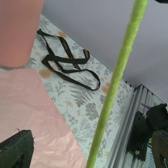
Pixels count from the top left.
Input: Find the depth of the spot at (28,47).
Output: 44.0 centimeters
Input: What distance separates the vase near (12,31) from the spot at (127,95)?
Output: 50.6 centimeters
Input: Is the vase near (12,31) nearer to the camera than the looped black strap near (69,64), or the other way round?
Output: The vase
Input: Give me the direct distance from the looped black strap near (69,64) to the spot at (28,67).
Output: 16.7 centimeters
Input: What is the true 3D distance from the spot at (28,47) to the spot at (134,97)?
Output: 50.8 centimeters
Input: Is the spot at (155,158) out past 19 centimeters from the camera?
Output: No
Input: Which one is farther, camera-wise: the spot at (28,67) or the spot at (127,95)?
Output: The spot at (127,95)
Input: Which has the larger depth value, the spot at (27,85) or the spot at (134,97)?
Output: The spot at (134,97)
